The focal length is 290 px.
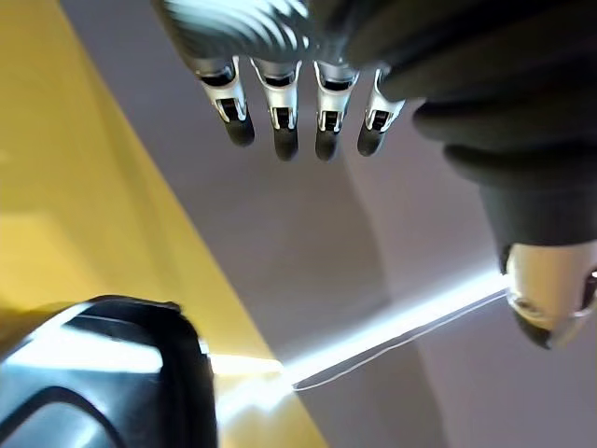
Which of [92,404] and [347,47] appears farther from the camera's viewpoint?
[92,404]

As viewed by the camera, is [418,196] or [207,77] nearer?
[207,77]

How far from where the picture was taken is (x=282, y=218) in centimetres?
65.9

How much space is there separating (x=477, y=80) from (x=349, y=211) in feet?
1.97

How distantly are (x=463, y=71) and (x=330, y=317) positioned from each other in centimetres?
70.6

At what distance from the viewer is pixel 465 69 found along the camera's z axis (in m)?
0.08

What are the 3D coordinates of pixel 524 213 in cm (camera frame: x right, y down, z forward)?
(8.3, -1.0, 11.0)

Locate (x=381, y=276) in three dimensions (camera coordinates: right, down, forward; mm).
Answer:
(192, 90, 729)

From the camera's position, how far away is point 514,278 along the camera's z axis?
0.14 m

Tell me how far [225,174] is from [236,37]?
0.54 meters

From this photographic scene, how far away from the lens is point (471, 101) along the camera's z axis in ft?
0.28

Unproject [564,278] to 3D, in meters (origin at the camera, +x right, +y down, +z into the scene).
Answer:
(0.112, 0.016, 0.125)

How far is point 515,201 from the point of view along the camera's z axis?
0.11 meters

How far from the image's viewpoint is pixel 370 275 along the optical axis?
0.72m

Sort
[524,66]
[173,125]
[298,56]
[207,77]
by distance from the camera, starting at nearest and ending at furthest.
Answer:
[524,66]
[298,56]
[207,77]
[173,125]

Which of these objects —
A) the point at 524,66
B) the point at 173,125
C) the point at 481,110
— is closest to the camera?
the point at 524,66

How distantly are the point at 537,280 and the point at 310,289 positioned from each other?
60.0 centimetres

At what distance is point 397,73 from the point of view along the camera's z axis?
8.6 cm

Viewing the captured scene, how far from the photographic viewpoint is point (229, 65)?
0.504 feet

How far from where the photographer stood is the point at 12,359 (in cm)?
13.7

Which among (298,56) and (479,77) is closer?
(479,77)

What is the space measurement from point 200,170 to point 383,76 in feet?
1.92

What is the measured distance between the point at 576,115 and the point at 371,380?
0.83 meters
